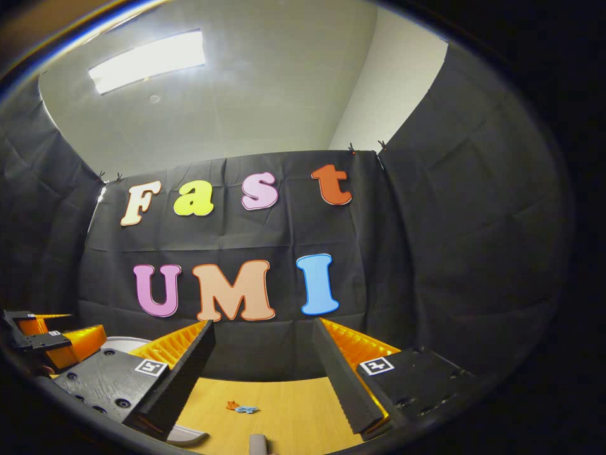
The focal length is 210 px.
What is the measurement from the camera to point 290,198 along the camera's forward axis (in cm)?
114.6

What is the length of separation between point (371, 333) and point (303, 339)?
0.997 feet

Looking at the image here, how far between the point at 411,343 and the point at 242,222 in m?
1.12

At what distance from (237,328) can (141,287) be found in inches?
22.27

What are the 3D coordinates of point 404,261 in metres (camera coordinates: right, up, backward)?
(0.543, -0.192, -0.956)

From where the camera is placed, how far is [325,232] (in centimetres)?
103.0

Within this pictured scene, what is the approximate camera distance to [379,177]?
1285 millimetres

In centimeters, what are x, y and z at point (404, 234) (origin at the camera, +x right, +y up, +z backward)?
(58.3, -3.8, -104.7)

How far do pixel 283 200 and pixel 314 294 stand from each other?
60.1 cm

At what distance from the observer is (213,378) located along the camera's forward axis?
1.965ft

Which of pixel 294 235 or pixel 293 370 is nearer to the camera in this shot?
pixel 293 370

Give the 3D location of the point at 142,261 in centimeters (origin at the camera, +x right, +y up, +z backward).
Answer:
(-85.9, -20.9, -82.8)

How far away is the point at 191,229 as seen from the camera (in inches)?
38.56

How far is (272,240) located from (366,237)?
0.48 meters

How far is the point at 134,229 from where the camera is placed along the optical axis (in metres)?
0.94

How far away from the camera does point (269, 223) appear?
1.03m

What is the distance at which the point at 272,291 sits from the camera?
0.83 meters

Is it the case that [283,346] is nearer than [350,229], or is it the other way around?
[283,346]

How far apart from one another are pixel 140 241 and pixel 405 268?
1482 mm

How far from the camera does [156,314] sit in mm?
691
